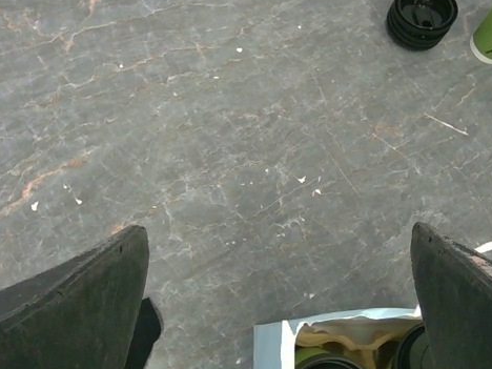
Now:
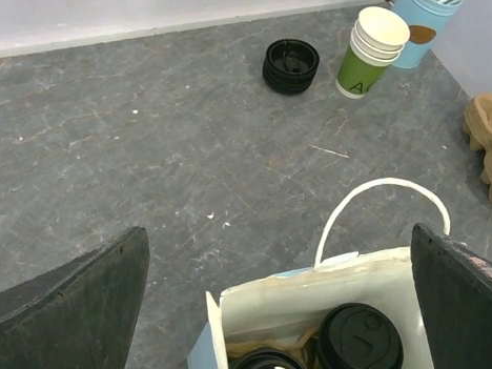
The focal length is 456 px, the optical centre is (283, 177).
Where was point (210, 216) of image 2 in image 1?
[301, 179]
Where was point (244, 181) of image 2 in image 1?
[344, 146]
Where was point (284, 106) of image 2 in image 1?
[404, 63]
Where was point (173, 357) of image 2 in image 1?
[241, 323]
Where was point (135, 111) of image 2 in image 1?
[239, 50]
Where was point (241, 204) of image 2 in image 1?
[336, 171]
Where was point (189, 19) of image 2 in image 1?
out of view
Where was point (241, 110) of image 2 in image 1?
[354, 62]
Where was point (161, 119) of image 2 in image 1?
[265, 62]
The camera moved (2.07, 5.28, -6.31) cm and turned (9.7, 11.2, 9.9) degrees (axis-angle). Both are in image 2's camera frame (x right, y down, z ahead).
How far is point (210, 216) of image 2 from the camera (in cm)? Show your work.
Same point in image 1: (301, 179)
Lens distortion: small
Without the rotation = (301, 179) rotated by (-9.7, -11.2, -9.9) degrees = (218, 262)
Disparity in y = 262 - 216 = 46 px
Pixels from centre = 262 - 177 = 85 px
Depth = (focal length * move down - pixels from centre * move ahead) / disparity = (456 * 5.28 - 85 * (-6.31)) / 46 = (2407.68 - (-536.35)) / 46 = 2944.03 / 46 = 64.0 cm
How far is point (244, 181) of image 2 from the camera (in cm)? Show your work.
Same point in image 1: (344, 146)
Lens distortion: small
Without the rotation = (344, 146) rotated by (-9.7, -11.2, -9.9) degrees = (255, 221)
Disparity in y = 221 - 181 = 40 px
Pixels from centre = 221 - 177 = 44 px
Depth = (focal length * move down - pixels from centre * move ahead) / disparity = (456 * 5.28 - 44 * (-6.31)) / 40 = (2407.68 - (-277.64)) / 40 = 2685.32 / 40 = 67.1 cm
